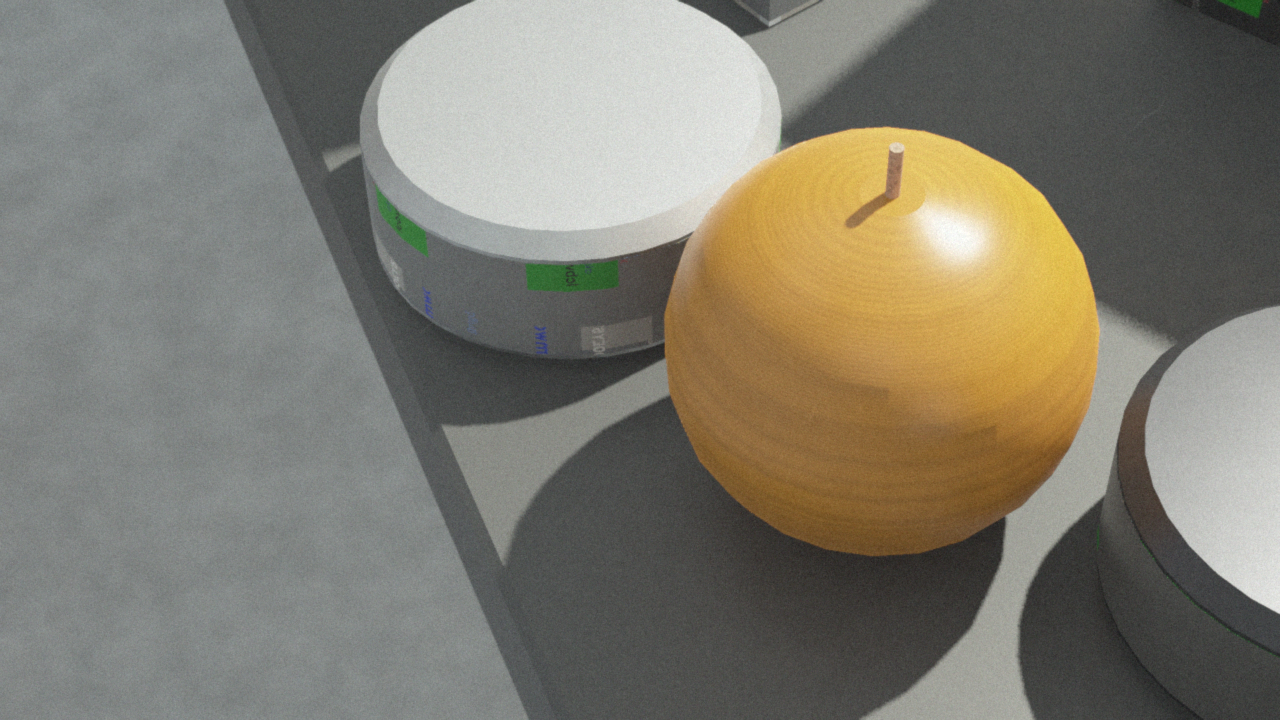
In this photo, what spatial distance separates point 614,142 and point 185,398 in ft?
4.250

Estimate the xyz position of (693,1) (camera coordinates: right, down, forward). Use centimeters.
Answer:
(1.3, -8.5, 51.1)

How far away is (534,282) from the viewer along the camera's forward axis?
1.351ft

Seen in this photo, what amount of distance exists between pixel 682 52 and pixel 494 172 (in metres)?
0.052

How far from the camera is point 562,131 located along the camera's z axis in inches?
16.78

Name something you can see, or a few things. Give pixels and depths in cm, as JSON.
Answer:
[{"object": "can", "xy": [557, 165], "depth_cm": 41.9}]

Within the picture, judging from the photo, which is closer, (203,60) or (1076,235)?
(1076,235)

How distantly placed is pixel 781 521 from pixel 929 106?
0.475 ft

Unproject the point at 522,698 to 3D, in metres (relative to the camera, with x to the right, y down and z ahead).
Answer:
(-0.022, 0.064, 0.407)

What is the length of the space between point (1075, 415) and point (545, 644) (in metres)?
0.101

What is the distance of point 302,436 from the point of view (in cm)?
164.1

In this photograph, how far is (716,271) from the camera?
36.5 centimetres

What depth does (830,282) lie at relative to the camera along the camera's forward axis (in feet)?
1.153

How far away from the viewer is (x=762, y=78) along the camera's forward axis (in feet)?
1.437

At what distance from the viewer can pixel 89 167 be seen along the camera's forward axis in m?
1.856

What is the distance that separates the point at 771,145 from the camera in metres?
0.427

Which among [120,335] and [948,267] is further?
[120,335]

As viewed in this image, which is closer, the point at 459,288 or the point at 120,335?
the point at 459,288
